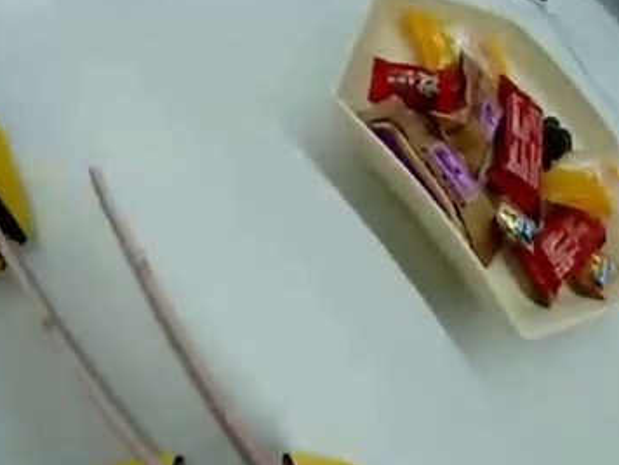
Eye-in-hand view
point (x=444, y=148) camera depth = 0.149 m
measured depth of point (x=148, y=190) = 0.142 m
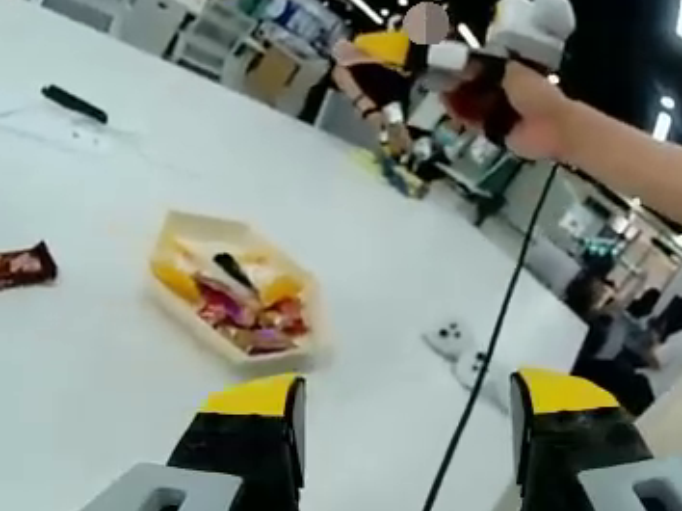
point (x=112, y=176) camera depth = 0.444 m
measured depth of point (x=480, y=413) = 0.512 m
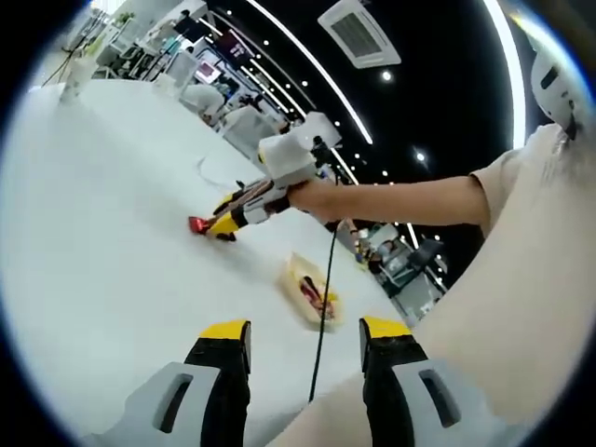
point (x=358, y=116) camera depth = 3.568 m
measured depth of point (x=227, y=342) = 0.079 m
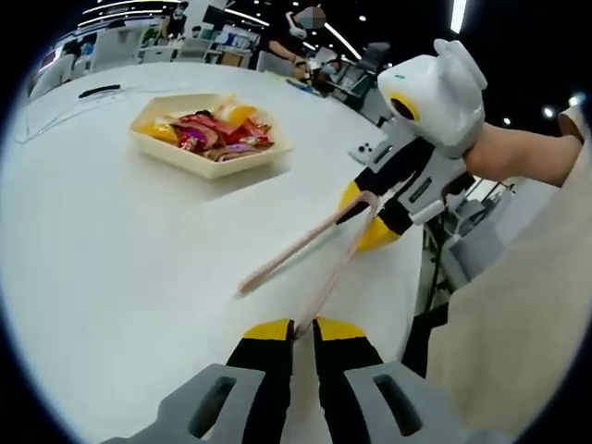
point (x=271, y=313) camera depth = 0.124 m
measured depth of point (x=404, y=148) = 0.145 m
